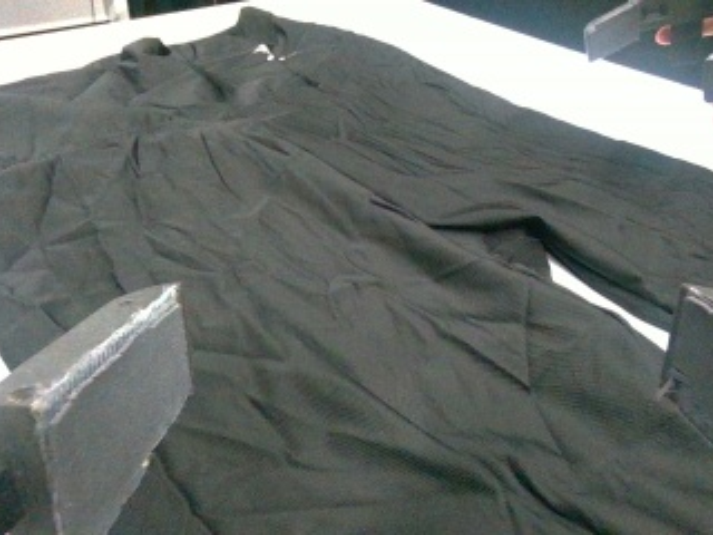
Give me the range from the camera to the cloth near (357, 277). That's 21.3 centimetres.
Give me the range from the camera to the spot at (466, 484). That's 15.0 centimetres.
Give me the range from the camera to the spot at (571, 257). That's 23.9 centimetres.
Give me the range from the camera to the spot at (170, 377). That's 8.2 centimetres.
Give me the range from the camera to the spot at (141, 279). That's 19.8 centimetres.
Give me the range from the camera to the spot at (415, 67). That's 38.6 centimetres.
What's the distance from my viewpoint to the spot at (14, 268)? That's 19.6 centimetres.
What depth does the camera see the spot at (509, 154) at? 31.2 centimetres or so.
